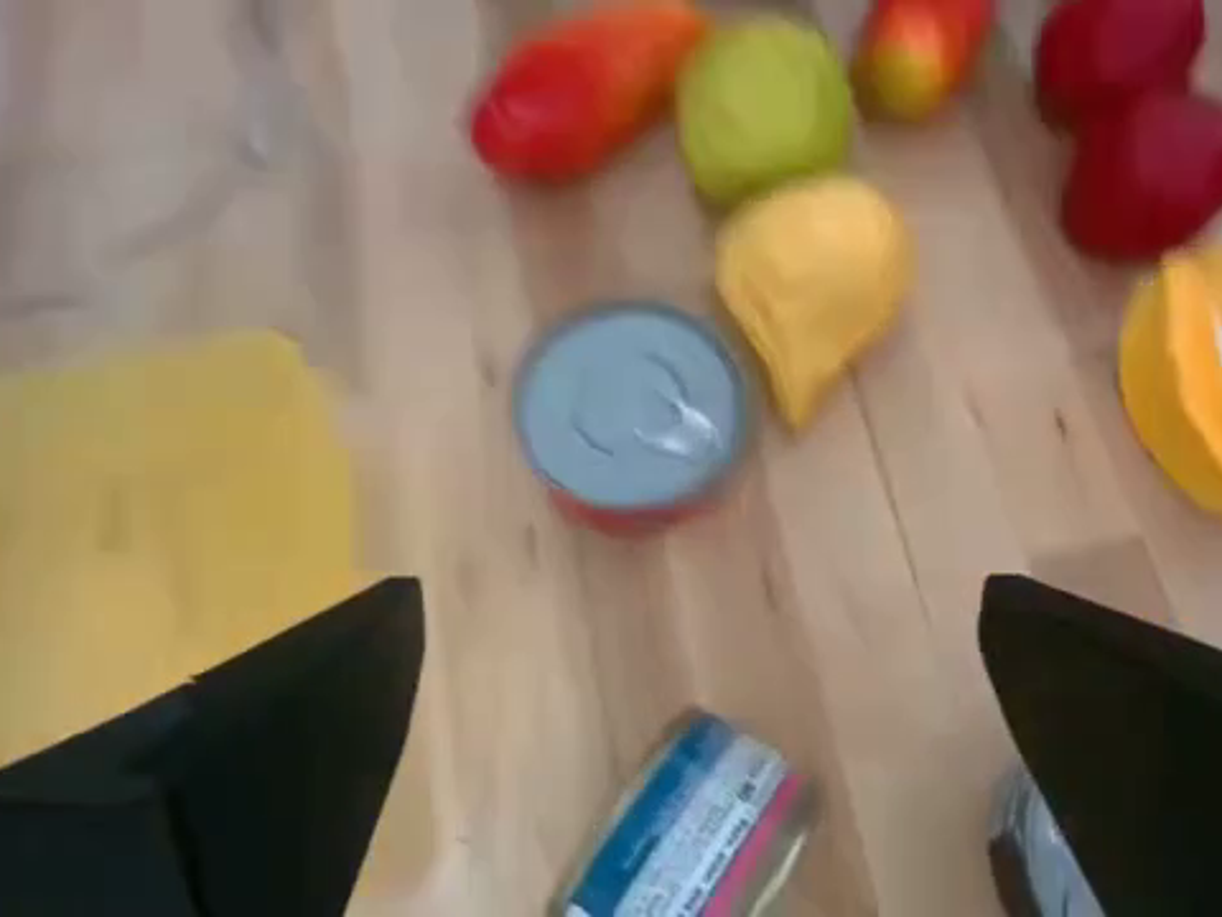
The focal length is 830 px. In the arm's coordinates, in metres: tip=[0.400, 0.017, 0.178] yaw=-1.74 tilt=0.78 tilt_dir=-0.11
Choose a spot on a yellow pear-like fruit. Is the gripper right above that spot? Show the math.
Yellow pear-like fruit: at (818, 276)
Where the gripper would land: (709, 727)
Gap right in the picture ≈ 0.047 m
Gap up in the picture ≈ 0.159 m
Picture right, in the arm's axes = (cos(yaw), sin(yaw)) = (cos(-1.74), sin(-1.74)) = (-0.168, -0.986)
Picture up, in the arm's axes = (-sin(yaw), cos(yaw)) = (0.986, -0.168)
Move = gap right × picture right + gap up × picture up = 0.047 × (-0.168, -0.986) + 0.159 × (0.986, -0.168) = (0.149, -0.073) m
Target = tip + move = (0.400, 0.017) + (0.149, -0.073) = (0.549, -0.056) m
Length of the move = √(0.149² + (-0.073)²) = 0.166 m
Lined up (within 0.02 m)? 0.166 ≥ 0.02, so no
